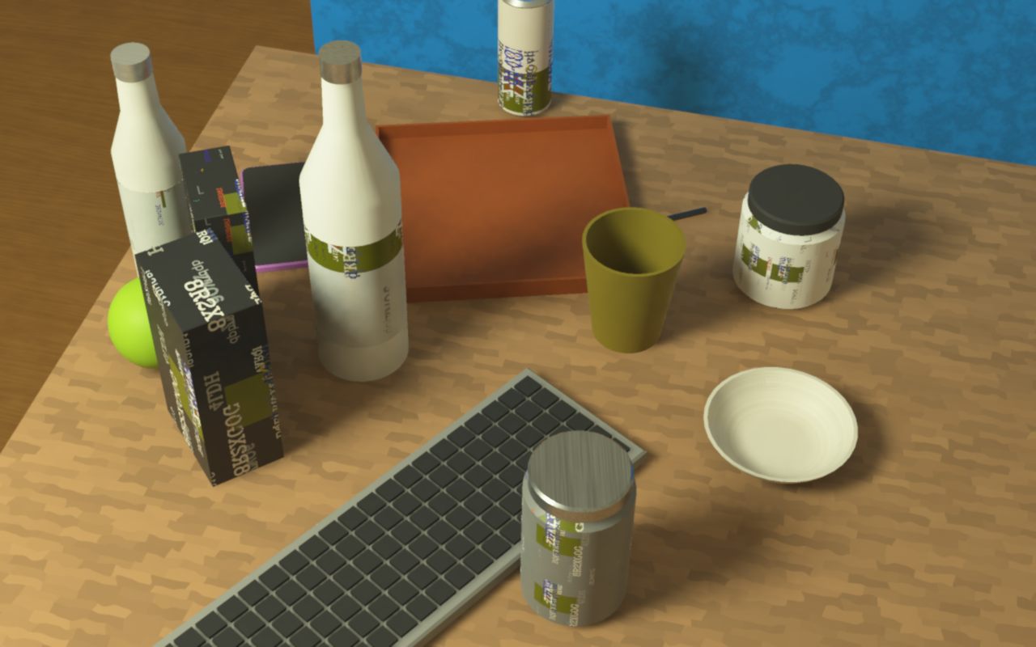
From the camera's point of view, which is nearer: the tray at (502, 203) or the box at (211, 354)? When the tray at (502, 203) and the box at (211, 354) are compared by distance to the camera, the closer is the box.
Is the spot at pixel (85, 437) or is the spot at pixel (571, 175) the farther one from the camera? Of the spot at pixel (85, 437) and the spot at pixel (571, 175), the more remote from the camera is the spot at pixel (571, 175).
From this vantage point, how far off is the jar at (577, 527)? The jar at (577, 527) sits 1.05 meters from the camera.
